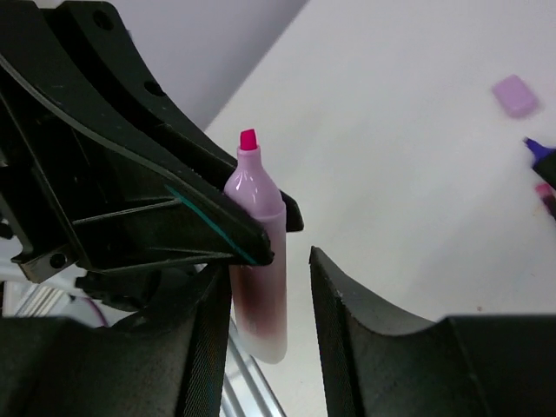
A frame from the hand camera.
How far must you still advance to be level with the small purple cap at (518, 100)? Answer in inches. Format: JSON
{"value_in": 7.9}

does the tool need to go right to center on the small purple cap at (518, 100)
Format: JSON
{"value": true}

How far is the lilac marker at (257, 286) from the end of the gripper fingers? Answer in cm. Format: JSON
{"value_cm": 2.9}

